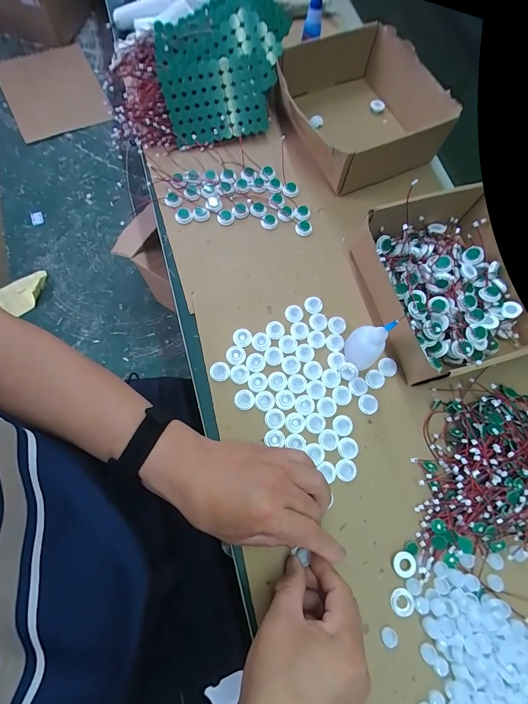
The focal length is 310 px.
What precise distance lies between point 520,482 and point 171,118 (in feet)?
2.05

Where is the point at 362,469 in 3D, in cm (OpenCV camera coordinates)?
(11.0, 13.1, 34.1)

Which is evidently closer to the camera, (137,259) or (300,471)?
(300,471)

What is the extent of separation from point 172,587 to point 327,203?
520 mm

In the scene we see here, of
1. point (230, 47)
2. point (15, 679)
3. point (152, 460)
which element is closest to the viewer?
point (15, 679)

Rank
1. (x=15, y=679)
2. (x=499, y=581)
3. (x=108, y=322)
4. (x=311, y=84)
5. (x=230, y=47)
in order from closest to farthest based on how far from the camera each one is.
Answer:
1. (x=15, y=679)
2. (x=499, y=581)
3. (x=230, y=47)
4. (x=311, y=84)
5. (x=108, y=322)

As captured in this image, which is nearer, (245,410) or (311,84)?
(245,410)

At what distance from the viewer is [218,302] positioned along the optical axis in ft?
1.26

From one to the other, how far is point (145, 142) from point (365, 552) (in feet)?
1.97

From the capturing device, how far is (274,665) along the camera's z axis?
22.2 centimetres

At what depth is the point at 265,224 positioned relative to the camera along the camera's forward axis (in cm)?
42.1

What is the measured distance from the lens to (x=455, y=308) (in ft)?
1.18

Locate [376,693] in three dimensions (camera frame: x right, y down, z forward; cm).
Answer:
(10.4, 31.5, 28.3)

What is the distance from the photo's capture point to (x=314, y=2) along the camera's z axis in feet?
1.49

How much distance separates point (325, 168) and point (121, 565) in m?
0.51

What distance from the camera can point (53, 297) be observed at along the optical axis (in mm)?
1150

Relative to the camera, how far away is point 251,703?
0.697ft

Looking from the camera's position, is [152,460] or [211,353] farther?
[211,353]

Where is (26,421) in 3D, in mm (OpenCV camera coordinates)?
(-210, 61, 270)

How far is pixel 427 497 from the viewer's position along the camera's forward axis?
13.04 inches

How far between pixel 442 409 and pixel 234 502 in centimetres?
26.6

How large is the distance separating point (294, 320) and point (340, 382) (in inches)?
3.72

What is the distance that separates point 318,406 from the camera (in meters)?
0.35
